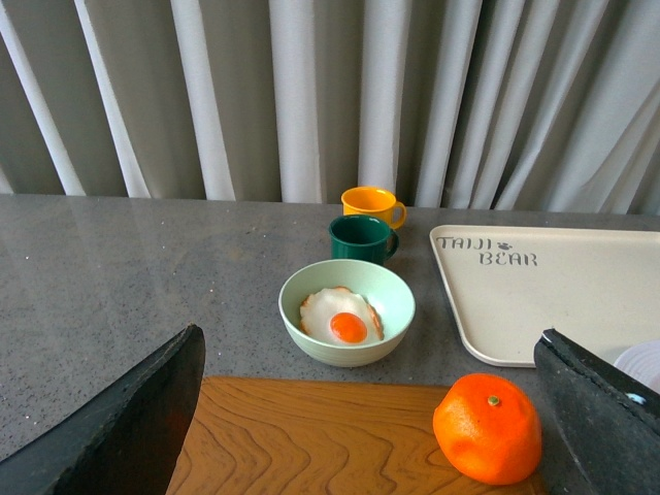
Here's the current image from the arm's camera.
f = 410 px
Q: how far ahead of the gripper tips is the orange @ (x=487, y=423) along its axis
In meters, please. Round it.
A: Depth-wise, along the approach, the orange @ (x=487, y=423) lies in front of the fingers by 0.10m.
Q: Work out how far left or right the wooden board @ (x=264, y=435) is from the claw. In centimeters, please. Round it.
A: The arm's lateral step to align the jaws with the wooden board @ (x=264, y=435) is 6cm to the left.
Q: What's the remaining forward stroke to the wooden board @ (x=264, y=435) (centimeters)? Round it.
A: The along-axis distance from the fingertips to the wooden board @ (x=264, y=435) works out to 13cm.
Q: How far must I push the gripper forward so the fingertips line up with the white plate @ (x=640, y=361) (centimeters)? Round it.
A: Ignoring sideways offset, the white plate @ (x=640, y=361) is ahead of the fingertips along the gripper's pointing direction by 19cm.
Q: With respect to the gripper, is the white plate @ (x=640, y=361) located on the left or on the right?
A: In the photo, the white plate @ (x=640, y=361) is found to the right of the gripper.
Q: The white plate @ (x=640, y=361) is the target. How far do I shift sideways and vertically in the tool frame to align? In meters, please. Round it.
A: In the gripper's own frame, pointing the fingers straight at the white plate @ (x=640, y=361) calls for a shift of 0.27m to the right and 0.19m down.
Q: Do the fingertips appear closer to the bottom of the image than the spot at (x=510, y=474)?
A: No.
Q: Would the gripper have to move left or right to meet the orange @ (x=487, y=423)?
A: Relative to the gripper, the orange @ (x=487, y=423) is on the right.
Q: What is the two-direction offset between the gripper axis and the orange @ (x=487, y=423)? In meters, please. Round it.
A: To line the gripper up with the orange @ (x=487, y=423) in its own frame, it should move 0.10m to the right and 0.17m down.
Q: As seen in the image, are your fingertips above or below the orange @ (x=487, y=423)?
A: The fingertips appear above the orange @ (x=487, y=423) in the image.
